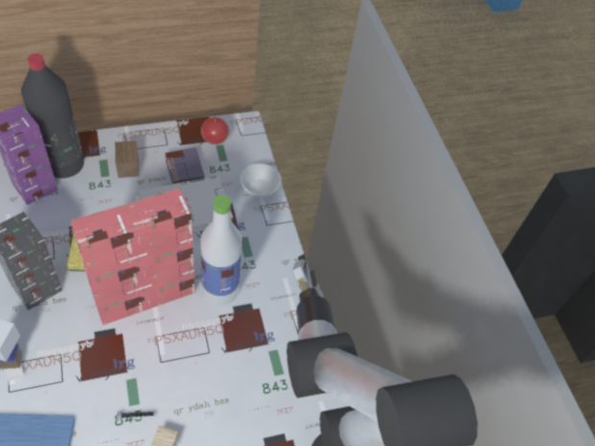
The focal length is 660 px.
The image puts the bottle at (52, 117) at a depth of 4.4 feet.
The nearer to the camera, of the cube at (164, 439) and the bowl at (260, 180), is the cube.
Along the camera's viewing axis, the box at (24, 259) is 3.9 feet out.
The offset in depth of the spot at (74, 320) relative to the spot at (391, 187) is -0.6 feet.
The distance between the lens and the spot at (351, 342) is 3.1 feet.
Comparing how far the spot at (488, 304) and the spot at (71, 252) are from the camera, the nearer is the spot at (488, 304).
